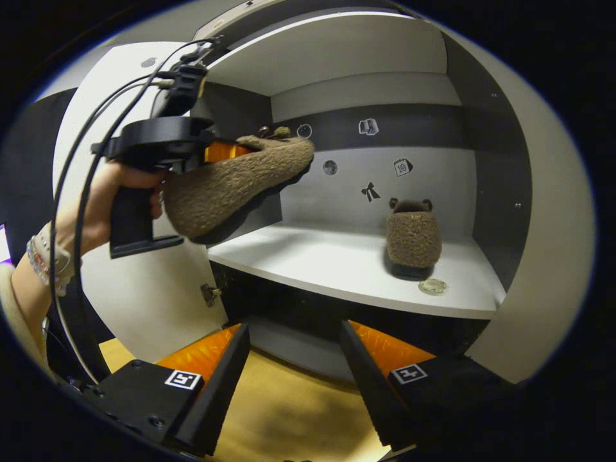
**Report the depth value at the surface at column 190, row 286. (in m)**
0.329 metres.

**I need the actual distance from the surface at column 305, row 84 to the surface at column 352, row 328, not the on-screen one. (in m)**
0.619 metres.

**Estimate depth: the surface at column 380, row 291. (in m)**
0.205 metres.

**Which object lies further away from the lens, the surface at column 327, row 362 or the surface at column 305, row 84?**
The surface at column 305, row 84.

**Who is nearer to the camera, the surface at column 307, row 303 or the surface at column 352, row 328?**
The surface at column 352, row 328.

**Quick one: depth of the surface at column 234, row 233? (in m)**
0.442 metres.

